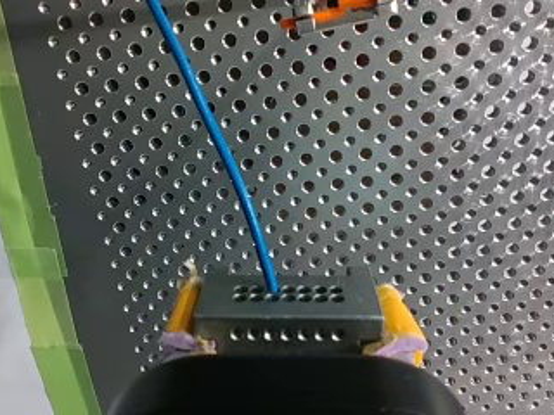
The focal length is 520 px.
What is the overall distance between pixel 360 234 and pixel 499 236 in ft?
0.323

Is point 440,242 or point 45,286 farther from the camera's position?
point 45,286

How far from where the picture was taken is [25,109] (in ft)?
1.151

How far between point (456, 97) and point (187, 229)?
0.667ft

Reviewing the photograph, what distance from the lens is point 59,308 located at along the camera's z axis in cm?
41.4

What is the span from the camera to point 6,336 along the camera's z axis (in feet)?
1.413

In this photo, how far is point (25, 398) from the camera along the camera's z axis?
458mm

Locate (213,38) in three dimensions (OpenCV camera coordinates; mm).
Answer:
(-39, -104, 326)

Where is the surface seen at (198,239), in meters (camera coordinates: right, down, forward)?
(-0.058, 0.024, 0.382)

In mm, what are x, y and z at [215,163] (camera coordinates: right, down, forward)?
(-42, -30, 359)

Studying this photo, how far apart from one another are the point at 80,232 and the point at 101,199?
0.108 feet

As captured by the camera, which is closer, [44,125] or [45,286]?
[44,125]

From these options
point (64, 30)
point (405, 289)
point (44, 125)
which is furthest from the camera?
point (405, 289)

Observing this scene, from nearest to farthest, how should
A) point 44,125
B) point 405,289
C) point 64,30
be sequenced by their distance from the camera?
point 64,30
point 44,125
point 405,289

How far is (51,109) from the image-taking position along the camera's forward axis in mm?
350

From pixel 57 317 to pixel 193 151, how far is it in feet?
0.604

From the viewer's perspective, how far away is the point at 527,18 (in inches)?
12.24

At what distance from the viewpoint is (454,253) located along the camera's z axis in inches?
14.90

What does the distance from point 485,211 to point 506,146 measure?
0.048 metres

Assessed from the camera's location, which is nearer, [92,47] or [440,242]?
[92,47]

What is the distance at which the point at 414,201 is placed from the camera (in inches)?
14.21

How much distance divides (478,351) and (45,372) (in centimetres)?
35.8

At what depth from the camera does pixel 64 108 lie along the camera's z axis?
34.9 centimetres
